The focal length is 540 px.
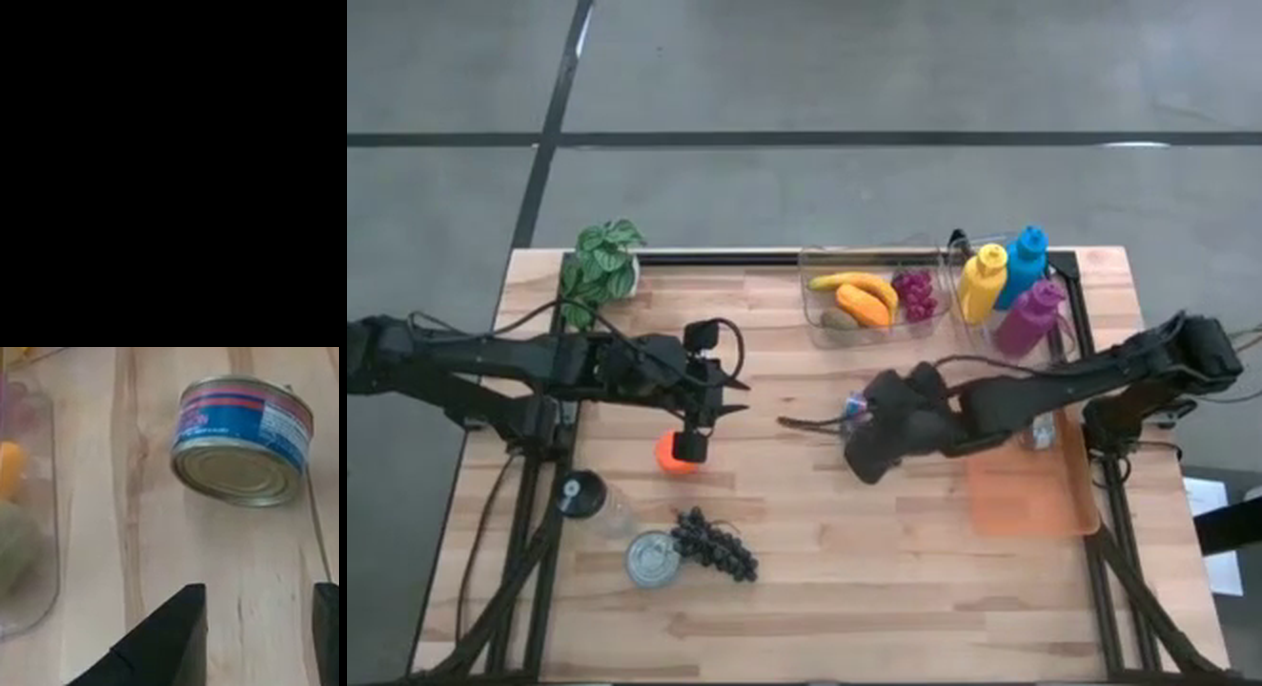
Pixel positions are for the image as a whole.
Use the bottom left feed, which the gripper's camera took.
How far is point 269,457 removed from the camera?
0.288 meters

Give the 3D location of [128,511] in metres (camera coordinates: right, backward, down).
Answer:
(-0.028, -0.387, -0.004)

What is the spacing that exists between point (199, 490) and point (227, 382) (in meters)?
0.073

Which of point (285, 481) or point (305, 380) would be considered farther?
point (305, 380)

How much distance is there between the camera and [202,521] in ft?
1.183

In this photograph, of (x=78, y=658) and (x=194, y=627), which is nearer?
(x=194, y=627)

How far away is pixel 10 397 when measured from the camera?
460 mm

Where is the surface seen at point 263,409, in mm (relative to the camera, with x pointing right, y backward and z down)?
(52, -291, -59)

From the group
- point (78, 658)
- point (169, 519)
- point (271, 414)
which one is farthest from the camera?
point (169, 519)

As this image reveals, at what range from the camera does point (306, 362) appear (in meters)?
0.399

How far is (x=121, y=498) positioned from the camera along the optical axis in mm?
395

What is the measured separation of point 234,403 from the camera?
293mm

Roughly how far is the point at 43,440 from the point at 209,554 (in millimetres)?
191

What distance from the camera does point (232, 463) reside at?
0.303m

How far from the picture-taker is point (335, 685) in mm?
90

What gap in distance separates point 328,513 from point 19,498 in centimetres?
23.8

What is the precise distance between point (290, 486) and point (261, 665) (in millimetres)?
105
